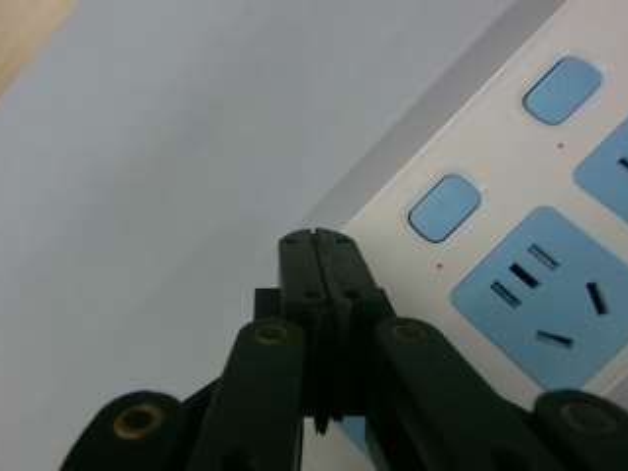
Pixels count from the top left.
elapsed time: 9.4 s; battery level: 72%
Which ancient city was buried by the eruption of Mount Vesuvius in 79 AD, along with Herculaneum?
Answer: Pompeii
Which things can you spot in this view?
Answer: I can see a black gripper, a white power strip with blue sockets and blue buttons, and a pale surface with a bit of wood-coloured surface at the corner.
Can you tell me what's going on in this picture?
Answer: A dark gripper with its jaws together is held over a pale surface, next to a white power strip with blue sockets and switches.
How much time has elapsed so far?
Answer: 9.4 seconds
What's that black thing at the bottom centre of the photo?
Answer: It's a gripper with its two fingers together.
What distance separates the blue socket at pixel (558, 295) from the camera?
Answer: About 10.6 cm.
